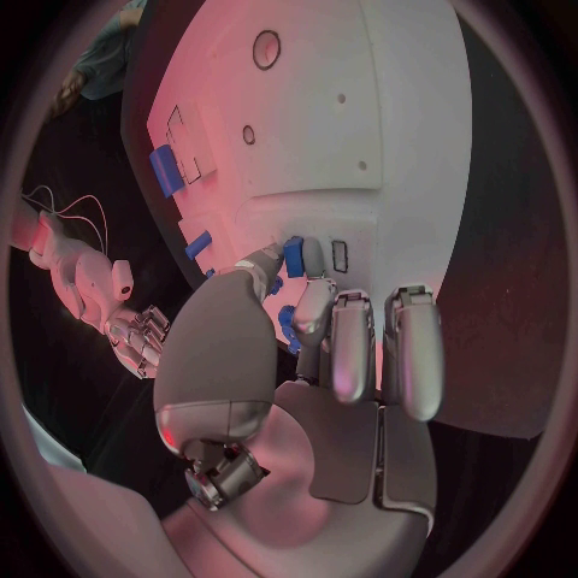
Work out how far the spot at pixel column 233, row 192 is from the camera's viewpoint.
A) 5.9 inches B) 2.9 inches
A
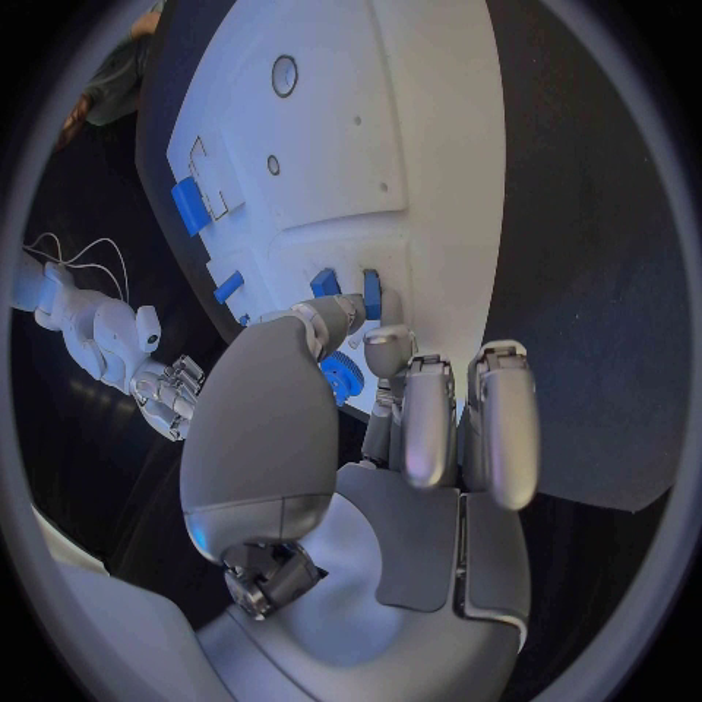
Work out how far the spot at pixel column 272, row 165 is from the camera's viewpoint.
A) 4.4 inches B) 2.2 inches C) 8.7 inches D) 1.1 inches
A
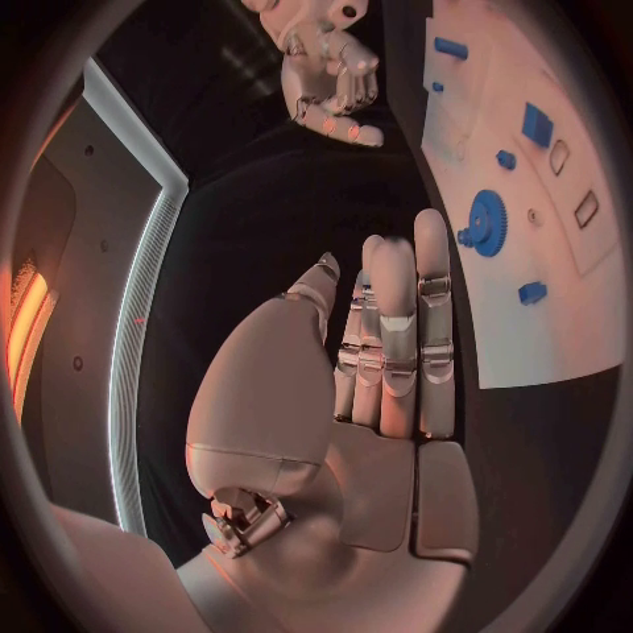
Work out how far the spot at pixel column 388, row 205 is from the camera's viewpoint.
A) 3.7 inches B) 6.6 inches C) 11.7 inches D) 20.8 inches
D
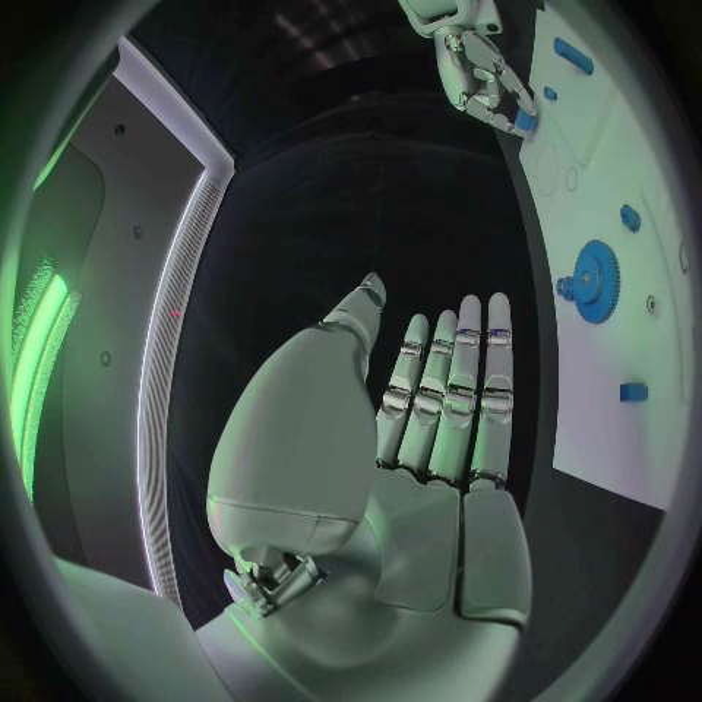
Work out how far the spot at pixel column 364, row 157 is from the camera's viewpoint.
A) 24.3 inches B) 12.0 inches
A
